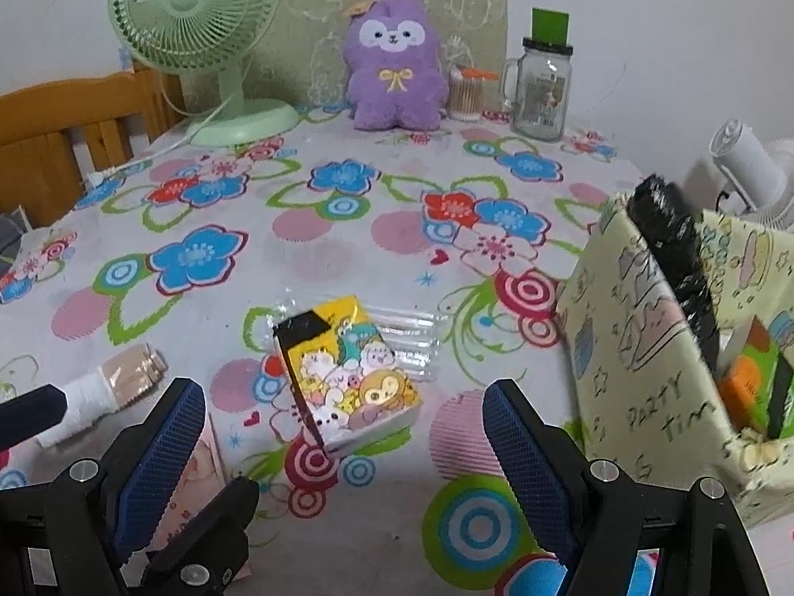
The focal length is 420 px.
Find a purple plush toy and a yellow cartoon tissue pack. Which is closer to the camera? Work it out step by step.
Purple plush toy: at (392, 43), depth ≈ 50.0 cm
Yellow cartoon tissue pack: at (355, 395), depth ≈ 18.7 cm
Comparison: 18.7 < 50.0
Closer: yellow cartoon tissue pack
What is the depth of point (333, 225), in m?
0.351
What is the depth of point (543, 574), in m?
0.129
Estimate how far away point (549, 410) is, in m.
0.197
